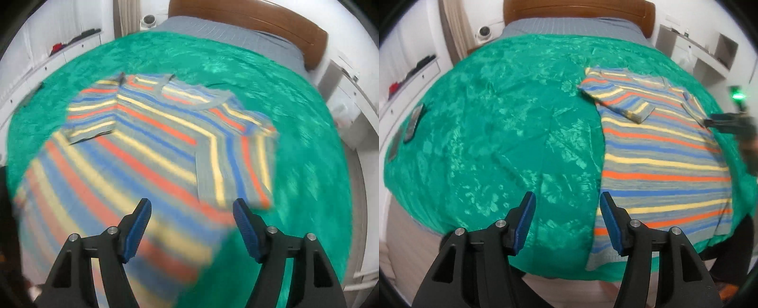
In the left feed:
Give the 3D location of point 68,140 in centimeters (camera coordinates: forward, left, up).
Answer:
(21.0, 24.1, 4.1)

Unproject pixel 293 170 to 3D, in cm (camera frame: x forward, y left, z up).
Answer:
(21.9, -18.4, -1.6)

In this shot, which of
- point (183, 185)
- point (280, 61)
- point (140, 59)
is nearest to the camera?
point (183, 185)

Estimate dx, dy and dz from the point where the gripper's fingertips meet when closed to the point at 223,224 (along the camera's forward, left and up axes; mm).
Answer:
(38, -39, -41)

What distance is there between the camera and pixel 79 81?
0.34 m

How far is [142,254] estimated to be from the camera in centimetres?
14.0

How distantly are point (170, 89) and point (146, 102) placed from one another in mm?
73

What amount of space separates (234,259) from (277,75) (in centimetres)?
66.7

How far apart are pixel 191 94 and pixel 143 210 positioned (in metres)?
0.27

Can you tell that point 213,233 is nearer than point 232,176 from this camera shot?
Yes

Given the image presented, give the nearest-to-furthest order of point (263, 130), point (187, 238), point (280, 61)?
1. point (187, 238)
2. point (263, 130)
3. point (280, 61)

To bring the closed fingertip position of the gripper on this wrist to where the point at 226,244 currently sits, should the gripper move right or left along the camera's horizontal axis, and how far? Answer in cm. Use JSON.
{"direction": "right", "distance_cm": 4.2}

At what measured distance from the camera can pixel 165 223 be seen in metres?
0.16

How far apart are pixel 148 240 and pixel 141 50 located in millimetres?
709

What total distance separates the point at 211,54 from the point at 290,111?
420mm

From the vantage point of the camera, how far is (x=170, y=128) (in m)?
0.24

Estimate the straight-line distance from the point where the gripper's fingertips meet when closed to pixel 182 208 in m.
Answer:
0.05

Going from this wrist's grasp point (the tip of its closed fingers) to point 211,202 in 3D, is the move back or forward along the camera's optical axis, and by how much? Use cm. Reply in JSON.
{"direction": "forward", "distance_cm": 5.1}

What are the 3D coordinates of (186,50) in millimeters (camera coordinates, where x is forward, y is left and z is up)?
(506, 21, 488)

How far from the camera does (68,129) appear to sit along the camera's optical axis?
0.736 ft

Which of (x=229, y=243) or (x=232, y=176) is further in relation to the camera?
(x=232, y=176)

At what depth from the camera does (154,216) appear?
166 mm

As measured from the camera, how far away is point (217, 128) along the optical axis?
0.25 meters

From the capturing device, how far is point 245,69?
0.44 m

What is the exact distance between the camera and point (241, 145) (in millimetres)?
231

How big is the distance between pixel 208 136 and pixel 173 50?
1.738 ft
